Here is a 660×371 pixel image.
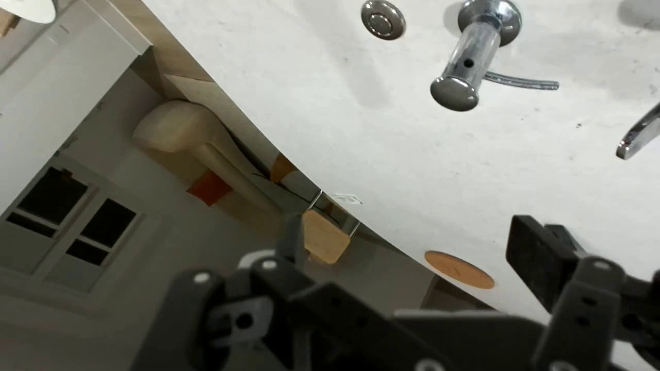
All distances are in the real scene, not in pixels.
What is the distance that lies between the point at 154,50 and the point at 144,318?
4249mm

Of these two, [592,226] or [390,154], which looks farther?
[390,154]

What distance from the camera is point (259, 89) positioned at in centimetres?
66.0

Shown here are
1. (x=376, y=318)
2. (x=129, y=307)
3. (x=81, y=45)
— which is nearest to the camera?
(x=376, y=318)

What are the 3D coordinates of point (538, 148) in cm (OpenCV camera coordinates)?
(23.0, -4.3, 42.5)

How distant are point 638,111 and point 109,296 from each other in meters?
6.60

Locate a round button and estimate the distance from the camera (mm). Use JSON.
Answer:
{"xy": [382, 19], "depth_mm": 367}

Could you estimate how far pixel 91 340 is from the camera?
218.75 inches

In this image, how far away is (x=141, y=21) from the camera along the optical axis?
3279mm

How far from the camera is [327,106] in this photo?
0.59 metres

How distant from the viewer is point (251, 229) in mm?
6632

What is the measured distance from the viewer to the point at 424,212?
0.79 metres

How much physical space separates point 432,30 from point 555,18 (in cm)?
10.2

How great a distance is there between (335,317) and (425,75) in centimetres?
37.1

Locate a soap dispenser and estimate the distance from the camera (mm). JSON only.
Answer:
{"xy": [467, 62], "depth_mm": 283}

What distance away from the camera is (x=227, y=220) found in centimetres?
642.0

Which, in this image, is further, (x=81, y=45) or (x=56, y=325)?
(x=56, y=325)

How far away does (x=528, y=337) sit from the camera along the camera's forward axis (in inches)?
3.47

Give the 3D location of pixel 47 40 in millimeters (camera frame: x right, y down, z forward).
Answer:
(-2237, -1151, 2974)
